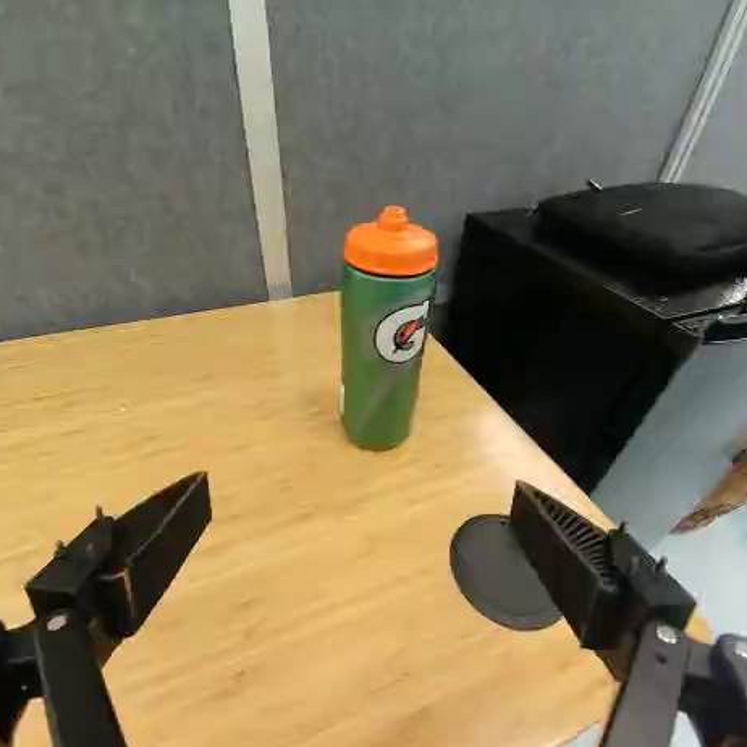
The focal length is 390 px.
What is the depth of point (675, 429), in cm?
52.4
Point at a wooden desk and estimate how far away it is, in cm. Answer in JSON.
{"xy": [21, 417], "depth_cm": 42.4}
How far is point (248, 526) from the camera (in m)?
0.345
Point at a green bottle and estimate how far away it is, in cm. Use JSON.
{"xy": [379, 400], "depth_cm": 35.5}
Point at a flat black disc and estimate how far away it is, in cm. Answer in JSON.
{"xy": [502, 571], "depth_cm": 31.9}
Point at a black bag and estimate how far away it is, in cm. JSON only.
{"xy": [684, 228], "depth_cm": 50.4}
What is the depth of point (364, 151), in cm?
57.3
